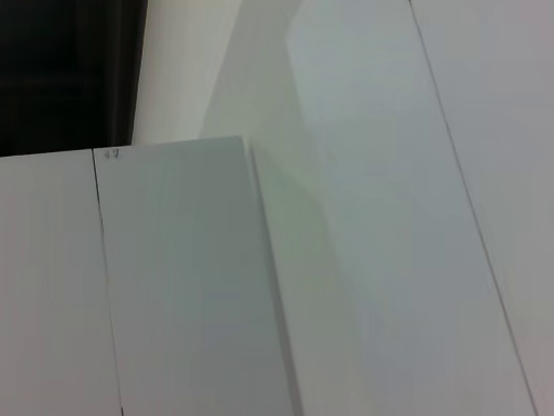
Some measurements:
**Question:** How far does the spot at (133,348) lie from the point of view of this shot?
A: 0.7 meters B: 1.3 meters C: 2.6 meters
**Answer:** B: 1.3 meters

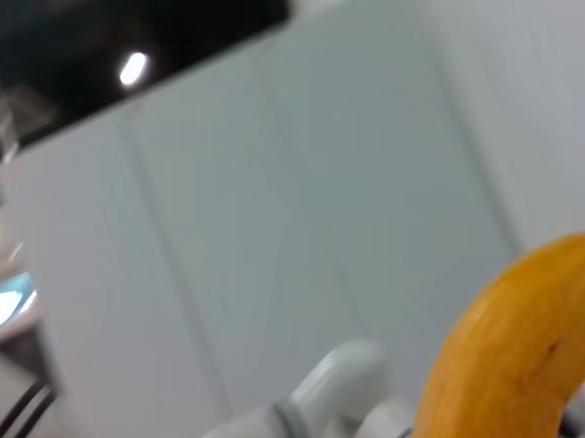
**Question:** How far does the spot at (174,24) lie from the point of view of this shot?
A: 7.7 meters B: 2.2 meters C: 4.1 meters
**Answer:** C: 4.1 meters

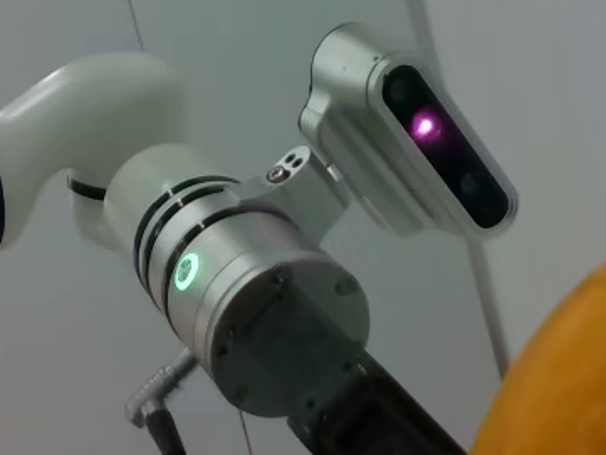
**Question:** How far does the spot at (255,266) lie from the point of view of this shot?
A: 0.6 meters B: 0.3 meters C: 0.2 meters
**Answer:** B: 0.3 meters

